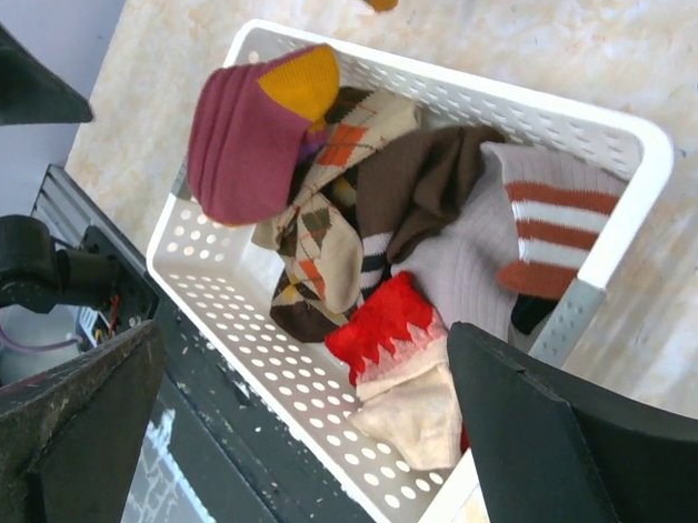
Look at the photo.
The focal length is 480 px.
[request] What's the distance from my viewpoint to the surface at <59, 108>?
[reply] about 11.3 in
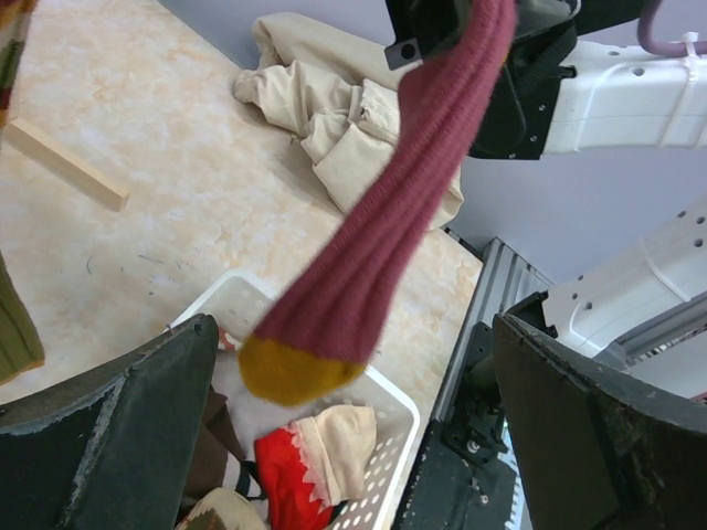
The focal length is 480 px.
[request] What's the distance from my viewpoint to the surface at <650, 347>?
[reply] about 29.5 in
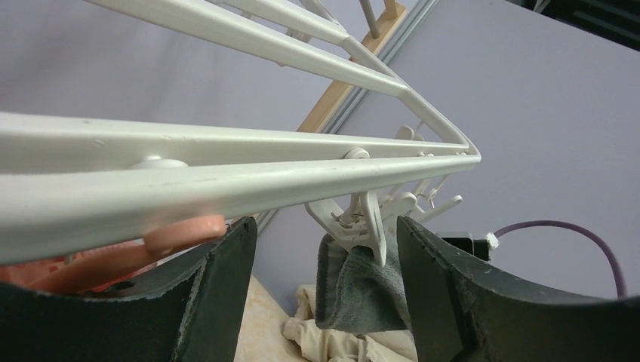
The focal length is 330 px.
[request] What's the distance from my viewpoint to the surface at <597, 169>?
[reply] about 25.9 in
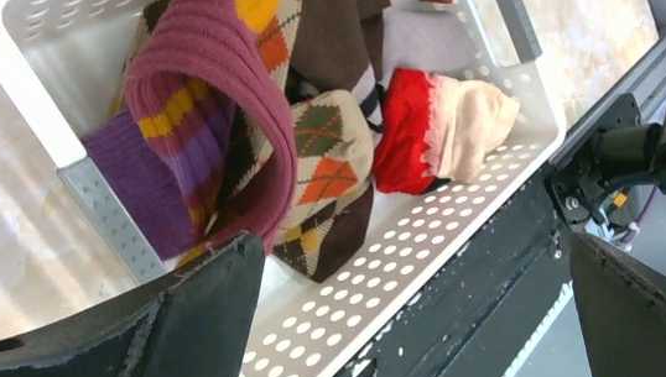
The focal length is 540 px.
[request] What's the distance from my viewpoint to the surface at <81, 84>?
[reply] about 11.3 in
